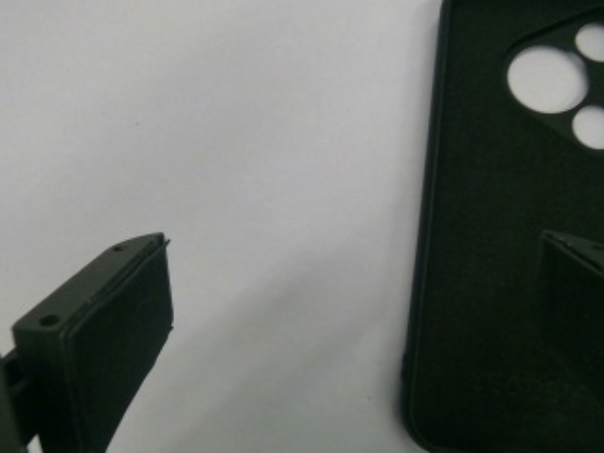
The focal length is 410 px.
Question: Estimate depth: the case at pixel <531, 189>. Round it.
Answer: Approx. 6 in

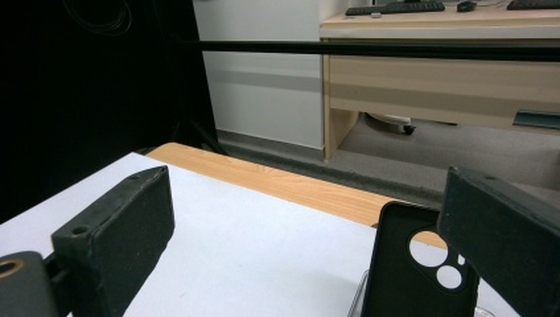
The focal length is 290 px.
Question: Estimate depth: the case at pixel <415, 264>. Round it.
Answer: Approx. 9 in

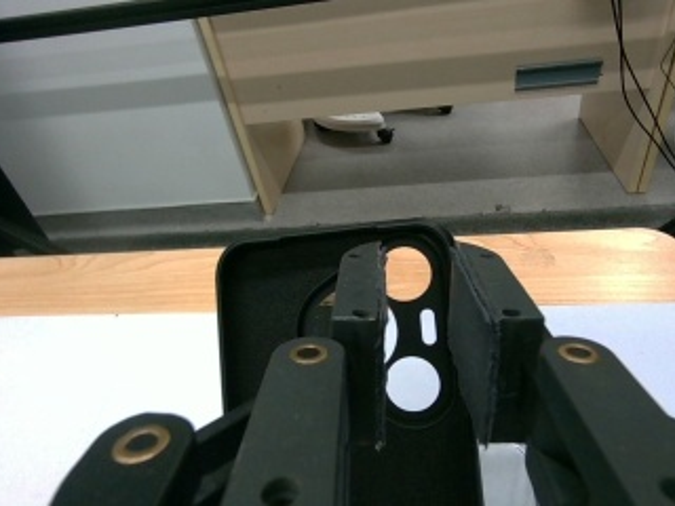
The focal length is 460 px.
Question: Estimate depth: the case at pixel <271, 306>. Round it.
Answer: Approx. 6 in

